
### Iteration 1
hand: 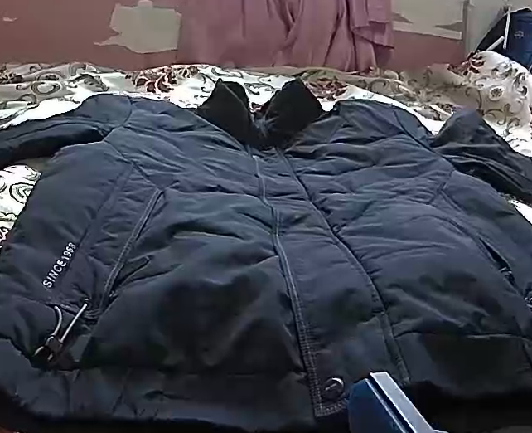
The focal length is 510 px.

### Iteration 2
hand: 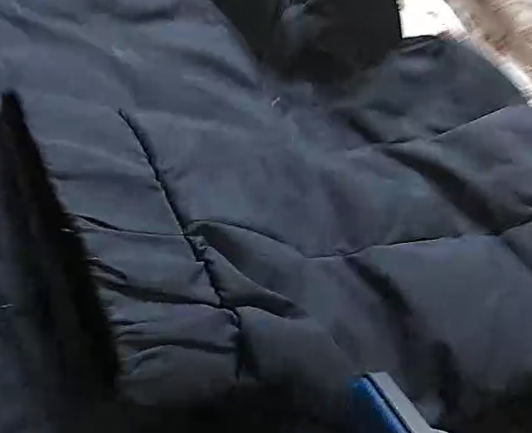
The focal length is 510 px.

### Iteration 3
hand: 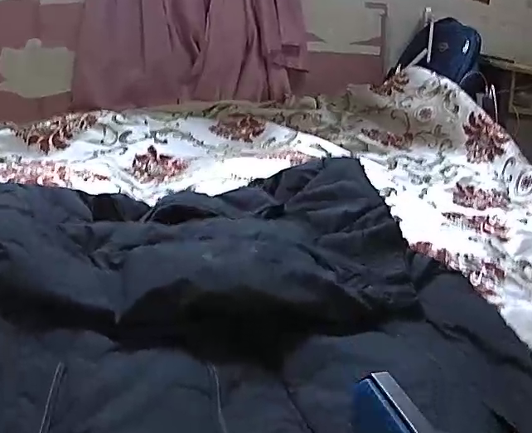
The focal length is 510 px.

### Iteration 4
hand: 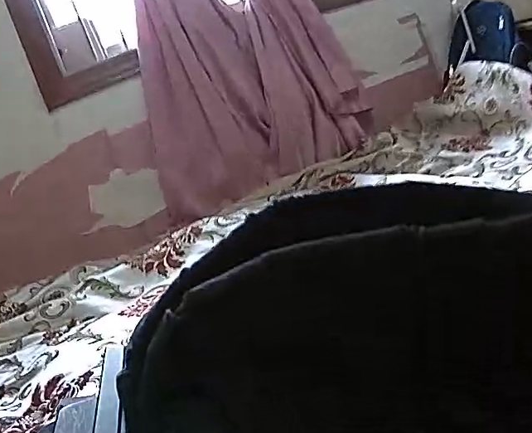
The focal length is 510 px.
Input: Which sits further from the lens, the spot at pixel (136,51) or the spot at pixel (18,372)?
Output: The spot at pixel (136,51).
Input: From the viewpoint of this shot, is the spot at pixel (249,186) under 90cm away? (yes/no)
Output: No.
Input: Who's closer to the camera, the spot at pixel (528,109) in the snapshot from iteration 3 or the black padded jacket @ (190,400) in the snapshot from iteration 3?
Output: The black padded jacket @ (190,400) in the snapshot from iteration 3.
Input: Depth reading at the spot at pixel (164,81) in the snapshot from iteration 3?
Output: Roughly 138.4cm.
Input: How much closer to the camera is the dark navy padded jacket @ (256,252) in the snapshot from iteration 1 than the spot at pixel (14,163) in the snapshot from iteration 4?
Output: 94.7cm.
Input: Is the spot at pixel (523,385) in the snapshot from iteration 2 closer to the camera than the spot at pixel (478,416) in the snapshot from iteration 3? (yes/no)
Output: Yes.
